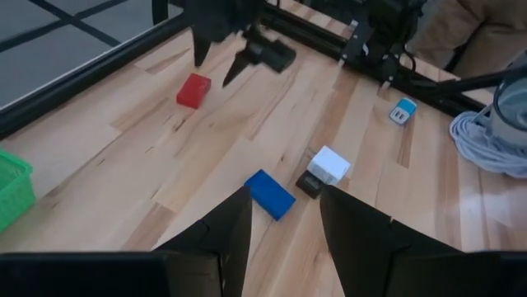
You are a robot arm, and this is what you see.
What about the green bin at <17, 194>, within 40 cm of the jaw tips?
yep
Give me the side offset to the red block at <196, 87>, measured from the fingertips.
left by 121 mm
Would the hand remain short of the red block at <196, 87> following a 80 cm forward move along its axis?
nope
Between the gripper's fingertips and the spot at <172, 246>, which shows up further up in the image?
the gripper's fingertips
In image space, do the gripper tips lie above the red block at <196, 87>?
nope
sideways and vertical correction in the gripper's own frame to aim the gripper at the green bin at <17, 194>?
left by 246 mm and down by 69 mm
